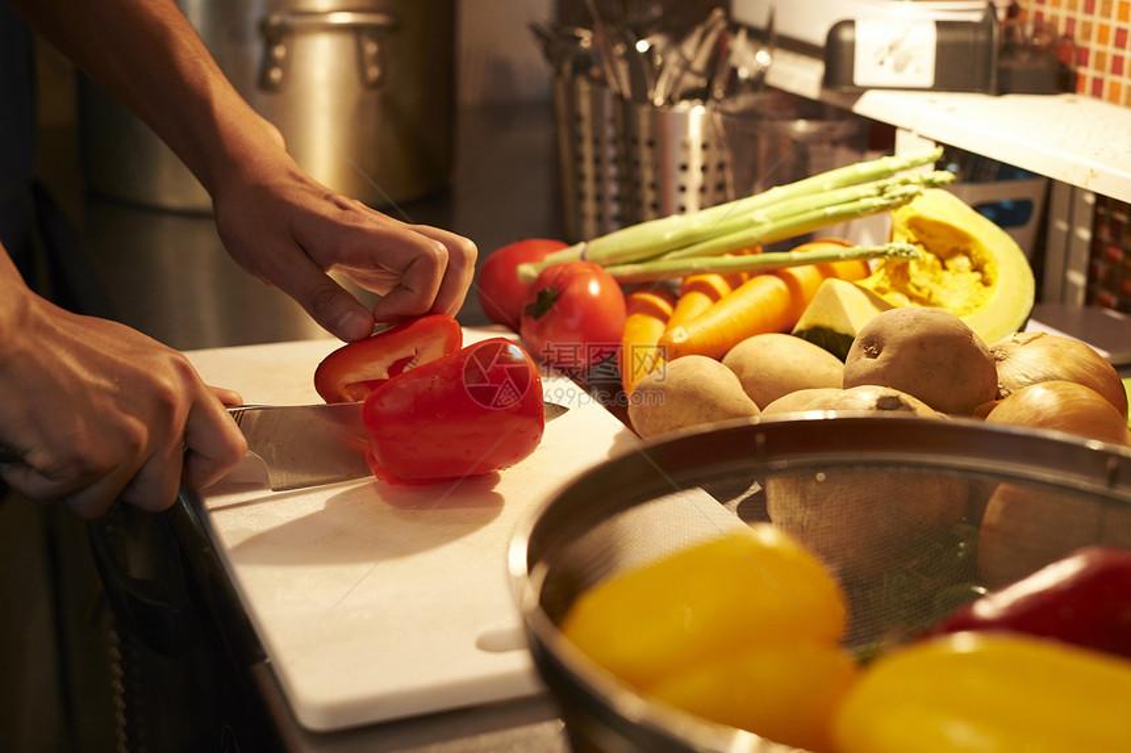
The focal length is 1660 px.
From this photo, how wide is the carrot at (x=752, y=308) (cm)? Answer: It's about 3.5 cm across.
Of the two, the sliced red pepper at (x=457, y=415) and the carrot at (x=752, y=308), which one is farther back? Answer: The carrot sits farther back.
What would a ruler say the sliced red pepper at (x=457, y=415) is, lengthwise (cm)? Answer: Roughly 9.9 cm.
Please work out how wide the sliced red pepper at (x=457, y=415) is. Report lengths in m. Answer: roughly 0.067 m
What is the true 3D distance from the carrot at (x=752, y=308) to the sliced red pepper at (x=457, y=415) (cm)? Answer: Estimated: 28.3 cm.
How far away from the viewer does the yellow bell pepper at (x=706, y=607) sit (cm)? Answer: 57.9 cm from the camera.
